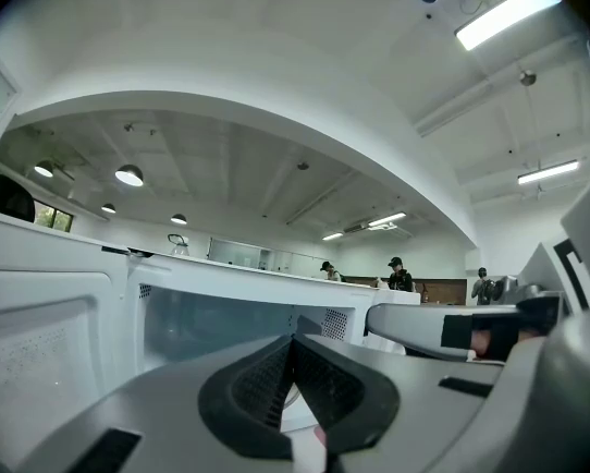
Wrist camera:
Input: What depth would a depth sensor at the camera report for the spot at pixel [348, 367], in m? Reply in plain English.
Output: The z-distance from the camera to the spot at pixel [348, 367] is 0.06 m.
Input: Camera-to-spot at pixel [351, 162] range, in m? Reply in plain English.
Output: Looking through the camera, the spot at pixel [351, 162] is about 1.48 m away.
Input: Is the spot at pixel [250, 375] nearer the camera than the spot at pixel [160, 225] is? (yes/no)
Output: yes
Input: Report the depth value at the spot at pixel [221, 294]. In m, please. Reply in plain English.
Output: The spot at pixel [221, 294] lies at roughly 0.15 m from the camera.
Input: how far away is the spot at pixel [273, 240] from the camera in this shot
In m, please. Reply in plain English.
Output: Along the camera's viewing axis, the spot at pixel [273, 240] is 5.32 m out.
